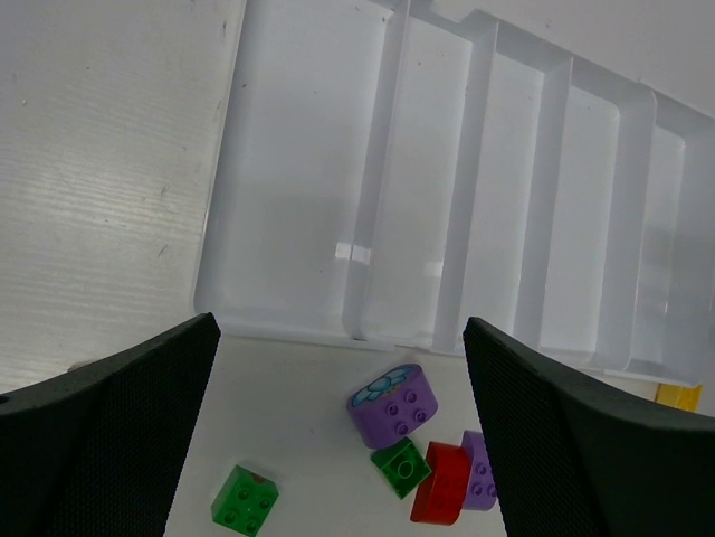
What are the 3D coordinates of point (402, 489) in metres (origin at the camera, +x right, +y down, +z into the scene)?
(0.035, 0.161, 0.321)

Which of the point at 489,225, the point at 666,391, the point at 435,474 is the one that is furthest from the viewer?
the point at 666,391

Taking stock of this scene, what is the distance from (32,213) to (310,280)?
0.17 m

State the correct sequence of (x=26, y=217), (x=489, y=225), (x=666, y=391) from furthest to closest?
(x=666, y=391), (x=489, y=225), (x=26, y=217)

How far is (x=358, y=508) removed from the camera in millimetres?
329

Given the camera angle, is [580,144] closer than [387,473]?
No

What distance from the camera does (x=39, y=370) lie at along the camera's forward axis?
10.10 inches

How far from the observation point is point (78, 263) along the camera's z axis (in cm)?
26.4

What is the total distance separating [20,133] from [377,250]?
9.30 inches

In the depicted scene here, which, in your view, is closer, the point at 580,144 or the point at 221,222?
the point at 221,222

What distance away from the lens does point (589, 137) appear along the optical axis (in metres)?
0.41

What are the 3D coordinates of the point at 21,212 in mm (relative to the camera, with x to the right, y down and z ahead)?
(-196, -35, 254)

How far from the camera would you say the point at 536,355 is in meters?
0.10

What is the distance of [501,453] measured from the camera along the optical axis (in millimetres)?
113

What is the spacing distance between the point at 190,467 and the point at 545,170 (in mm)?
359

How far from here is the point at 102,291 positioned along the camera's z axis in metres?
0.27

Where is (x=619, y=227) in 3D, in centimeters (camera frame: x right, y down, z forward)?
(25.0, -4.1, 41.2)

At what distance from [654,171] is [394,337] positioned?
0.34 metres

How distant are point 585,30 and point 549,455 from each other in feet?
1.52

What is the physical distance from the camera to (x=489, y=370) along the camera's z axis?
0.12 m

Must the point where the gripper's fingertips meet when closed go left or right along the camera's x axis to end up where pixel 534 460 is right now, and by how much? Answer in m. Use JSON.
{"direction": "right", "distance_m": 0.044}

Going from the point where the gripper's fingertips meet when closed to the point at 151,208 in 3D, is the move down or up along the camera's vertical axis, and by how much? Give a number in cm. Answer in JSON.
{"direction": "up", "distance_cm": 5.8}

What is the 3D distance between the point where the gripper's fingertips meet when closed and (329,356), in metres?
0.18

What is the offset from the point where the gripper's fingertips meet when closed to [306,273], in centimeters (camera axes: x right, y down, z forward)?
(-2.9, -1.6, 16.5)

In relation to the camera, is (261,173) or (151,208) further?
(261,173)

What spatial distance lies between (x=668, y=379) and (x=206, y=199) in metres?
0.44

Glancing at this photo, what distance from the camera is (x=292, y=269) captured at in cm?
31.0
